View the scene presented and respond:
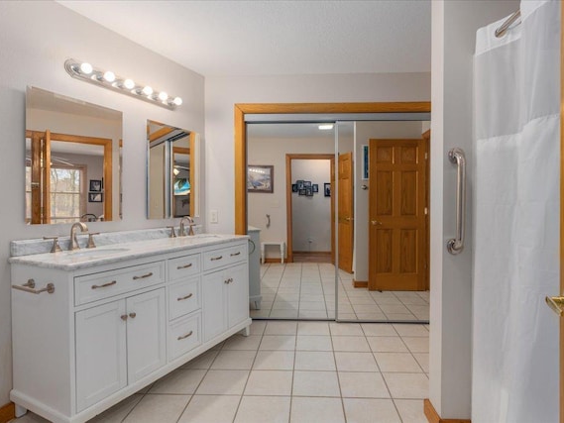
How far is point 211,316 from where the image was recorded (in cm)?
224

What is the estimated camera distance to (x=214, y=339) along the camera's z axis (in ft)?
7.37

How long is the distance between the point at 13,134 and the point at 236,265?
5.23ft

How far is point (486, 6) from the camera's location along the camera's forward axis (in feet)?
4.53

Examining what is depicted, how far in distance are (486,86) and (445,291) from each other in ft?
3.07

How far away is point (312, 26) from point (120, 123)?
152 cm

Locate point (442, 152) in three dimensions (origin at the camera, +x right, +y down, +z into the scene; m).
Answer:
(0.76, -0.28, 1.42)

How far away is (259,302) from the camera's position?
321 centimetres

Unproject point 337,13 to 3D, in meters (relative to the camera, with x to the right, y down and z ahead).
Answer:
(0.36, -1.29, 1.98)

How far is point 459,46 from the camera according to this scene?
1.39 m

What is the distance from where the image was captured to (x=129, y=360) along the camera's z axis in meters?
1.66

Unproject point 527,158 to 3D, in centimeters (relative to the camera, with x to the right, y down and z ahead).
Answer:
(88, -19, 105)

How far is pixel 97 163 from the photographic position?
6.93 ft

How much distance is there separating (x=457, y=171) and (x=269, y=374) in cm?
168

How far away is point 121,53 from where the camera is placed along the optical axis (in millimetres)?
2273

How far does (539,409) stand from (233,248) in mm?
1991

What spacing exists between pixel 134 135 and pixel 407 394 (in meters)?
2.56

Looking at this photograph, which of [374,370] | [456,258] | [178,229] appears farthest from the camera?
[178,229]

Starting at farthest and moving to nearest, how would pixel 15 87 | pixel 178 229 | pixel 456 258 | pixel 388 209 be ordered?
1. pixel 388 209
2. pixel 178 229
3. pixel 15 87
4. pixel 456 258

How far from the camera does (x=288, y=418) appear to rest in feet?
5.31

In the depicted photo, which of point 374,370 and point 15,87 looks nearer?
point 15,87
